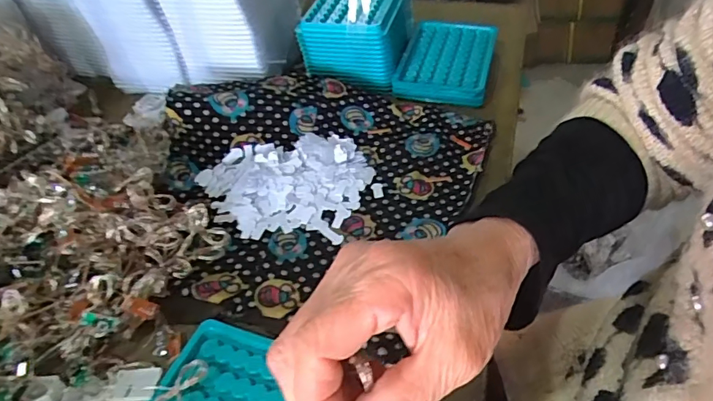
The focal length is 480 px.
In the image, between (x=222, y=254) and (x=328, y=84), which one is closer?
(x=222, y=254)

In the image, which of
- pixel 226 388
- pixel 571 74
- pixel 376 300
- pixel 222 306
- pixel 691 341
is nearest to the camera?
pixel 376 300

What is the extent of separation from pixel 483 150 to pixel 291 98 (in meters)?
0.19

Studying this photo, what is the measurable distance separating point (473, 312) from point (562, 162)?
150 millimetres

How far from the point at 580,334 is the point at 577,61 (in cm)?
179.9

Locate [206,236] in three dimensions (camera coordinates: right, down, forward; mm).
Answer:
(-115, 27, 390)

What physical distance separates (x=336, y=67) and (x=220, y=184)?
0.18 m

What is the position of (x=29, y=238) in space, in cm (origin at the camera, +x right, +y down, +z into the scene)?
(-23.4, 2.6, 37.2)

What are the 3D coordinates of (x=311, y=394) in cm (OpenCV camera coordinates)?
(-1.6, 7.0, 18.2)

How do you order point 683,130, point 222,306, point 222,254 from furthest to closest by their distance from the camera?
1. point 222,254
2. point 222,306
3. point 683,130

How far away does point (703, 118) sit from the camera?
0.26 meters

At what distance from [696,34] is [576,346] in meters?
0.25

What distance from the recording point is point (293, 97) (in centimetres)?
46.3

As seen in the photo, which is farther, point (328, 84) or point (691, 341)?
point (328, 84)

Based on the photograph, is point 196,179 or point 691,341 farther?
point 196,179

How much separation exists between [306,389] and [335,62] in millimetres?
391

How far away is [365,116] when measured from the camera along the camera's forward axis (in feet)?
1.54

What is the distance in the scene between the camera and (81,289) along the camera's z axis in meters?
0.35

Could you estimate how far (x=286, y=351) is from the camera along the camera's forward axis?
0.644 ft

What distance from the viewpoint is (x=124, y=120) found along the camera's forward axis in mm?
525

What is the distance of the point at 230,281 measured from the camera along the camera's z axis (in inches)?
14.29

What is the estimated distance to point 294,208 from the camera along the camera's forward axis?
0.40 m

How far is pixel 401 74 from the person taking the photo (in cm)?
50.9
